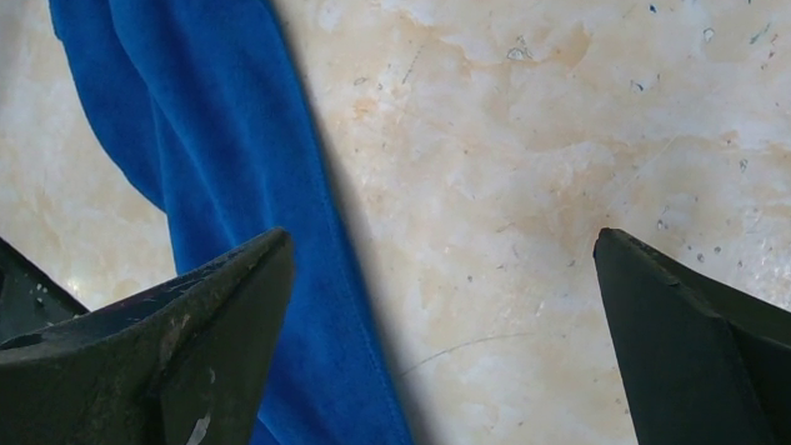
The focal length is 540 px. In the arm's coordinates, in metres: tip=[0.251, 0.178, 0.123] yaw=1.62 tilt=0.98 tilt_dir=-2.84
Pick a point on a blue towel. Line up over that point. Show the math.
Blue towel: at (161, 8)
Where the gripper would land: (535, 223)
Error right in the picture ≈ -0.219 m
Error up in the picture ≈ 0.124 m
Picture right, in the arm's axes = (cos(yaw), sin(yaw)) = (cos(1.62), sin(1.62)) = (-0.049, 0.999)
Picture up, in the arm's axes = (-sin(yaw), cos(yaw)) = (-0.999, -0.049)
Move = error right * picture right + error up * picture up = -0.219 * (-0.049, 0.999) + 0.124 * (-0.999, -0.049) = (-0.113, -0.225) m
Target = tip + move = (0.251, 0.178) + (-0.113, -0.225) = (0.138, -0.047) m
Length of the move = sqrt((-0.113)^2 + (-0.225)^2) = 0.252 m
Lined up already (within 0.02 m)? 0.252 >= 0.02, so no
